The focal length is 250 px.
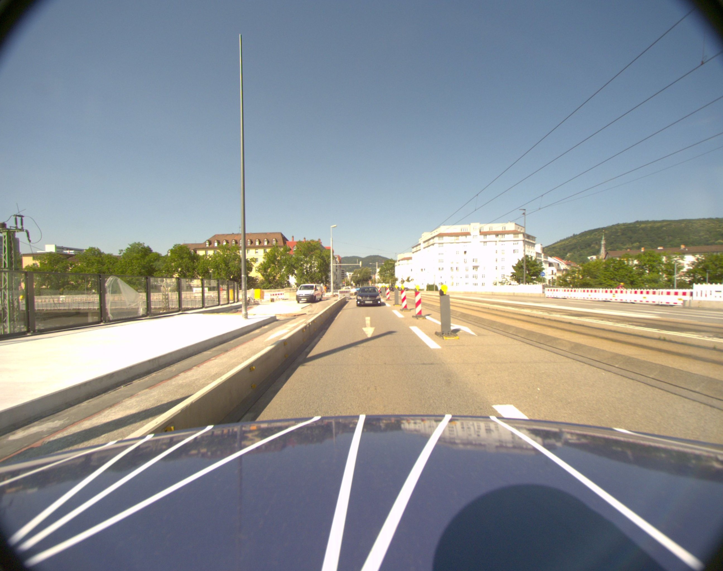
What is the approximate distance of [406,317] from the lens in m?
12.1

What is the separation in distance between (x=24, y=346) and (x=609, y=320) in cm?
1808

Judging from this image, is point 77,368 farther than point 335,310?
No

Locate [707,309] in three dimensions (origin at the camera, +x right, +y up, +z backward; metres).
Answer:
(19.47, -1.18, -14.33)

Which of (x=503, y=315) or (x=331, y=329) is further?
(x=503, y=315)

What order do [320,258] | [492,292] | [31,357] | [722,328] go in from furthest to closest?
[320,258]
[492,292]
[722,328]
[31,357]

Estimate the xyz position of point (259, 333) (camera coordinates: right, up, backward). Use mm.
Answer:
(-4003, -1739, -9841)

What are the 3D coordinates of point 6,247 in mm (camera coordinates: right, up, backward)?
(-21048, 2396, -14986)

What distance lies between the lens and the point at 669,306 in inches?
652

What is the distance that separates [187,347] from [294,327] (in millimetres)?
4250

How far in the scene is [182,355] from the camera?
6.00 m

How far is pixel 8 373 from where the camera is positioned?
4.68 m

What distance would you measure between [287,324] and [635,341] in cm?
1146

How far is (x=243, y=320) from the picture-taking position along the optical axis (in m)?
10.8

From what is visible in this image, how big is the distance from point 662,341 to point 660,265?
85947mm

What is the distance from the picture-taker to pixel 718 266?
56.4 m

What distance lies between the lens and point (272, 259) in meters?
77.9

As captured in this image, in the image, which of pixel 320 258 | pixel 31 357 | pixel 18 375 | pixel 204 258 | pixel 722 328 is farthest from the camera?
pixel 204 258

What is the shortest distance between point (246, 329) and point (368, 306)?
10.3 m

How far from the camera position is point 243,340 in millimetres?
8622

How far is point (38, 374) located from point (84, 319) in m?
82.5

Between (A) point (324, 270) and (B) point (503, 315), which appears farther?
(A) point (324, 270)

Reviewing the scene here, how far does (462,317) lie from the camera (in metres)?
11.1
